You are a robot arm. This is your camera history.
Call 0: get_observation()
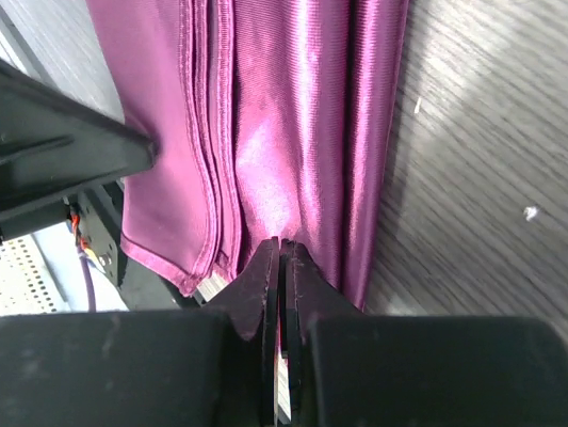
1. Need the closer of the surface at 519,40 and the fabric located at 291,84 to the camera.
The surface at 519,40
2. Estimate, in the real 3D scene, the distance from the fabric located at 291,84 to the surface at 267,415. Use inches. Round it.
3 inches
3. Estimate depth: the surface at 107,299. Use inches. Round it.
16 inches
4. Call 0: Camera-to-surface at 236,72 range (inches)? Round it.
6 inches
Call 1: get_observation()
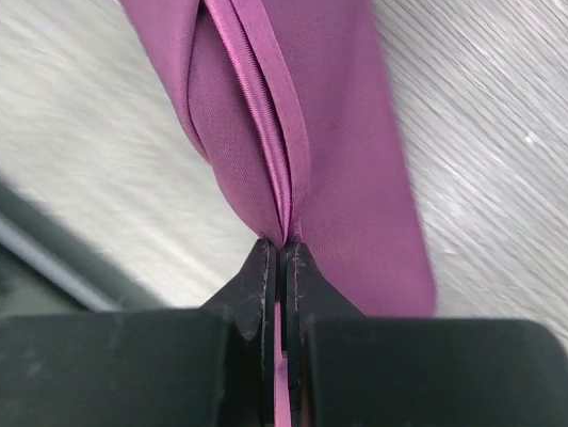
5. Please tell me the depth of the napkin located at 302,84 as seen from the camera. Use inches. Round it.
5 inches
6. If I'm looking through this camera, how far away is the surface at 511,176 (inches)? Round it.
7 inches
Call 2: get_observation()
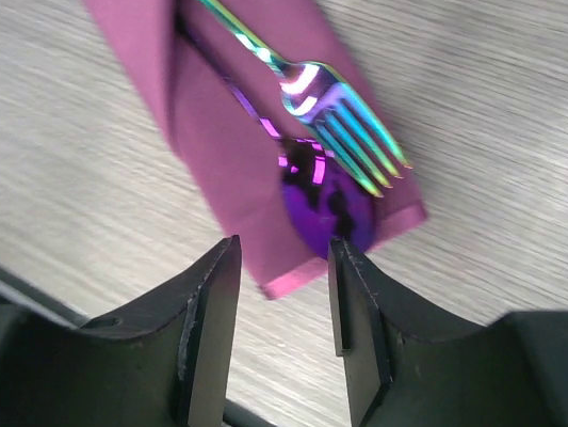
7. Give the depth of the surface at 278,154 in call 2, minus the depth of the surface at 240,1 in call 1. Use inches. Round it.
2 inches
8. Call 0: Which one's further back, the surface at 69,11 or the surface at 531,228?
The surface at 69,11
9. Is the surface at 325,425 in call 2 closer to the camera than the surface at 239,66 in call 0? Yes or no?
No
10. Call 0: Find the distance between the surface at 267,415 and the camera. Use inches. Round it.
3 inches
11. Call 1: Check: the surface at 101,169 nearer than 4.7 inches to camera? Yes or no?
No
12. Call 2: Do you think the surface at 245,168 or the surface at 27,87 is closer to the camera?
The surface at 245,168
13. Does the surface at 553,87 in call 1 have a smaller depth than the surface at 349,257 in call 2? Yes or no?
No
